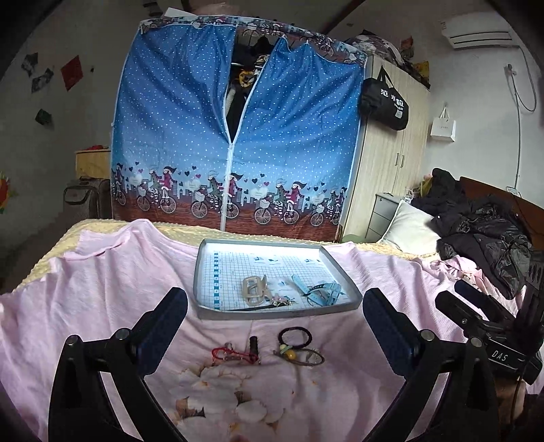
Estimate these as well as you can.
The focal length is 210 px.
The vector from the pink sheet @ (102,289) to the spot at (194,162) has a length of 904 millimeters.
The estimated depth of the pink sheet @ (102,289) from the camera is 259 millimeters.
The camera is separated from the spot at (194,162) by 1025 millimeters.
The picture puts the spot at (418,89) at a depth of 1110 millimeters.
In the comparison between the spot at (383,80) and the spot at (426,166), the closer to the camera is the spot at (383,80).
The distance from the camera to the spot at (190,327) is 288 millimeters.
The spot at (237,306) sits 377 millimeters from the camera.
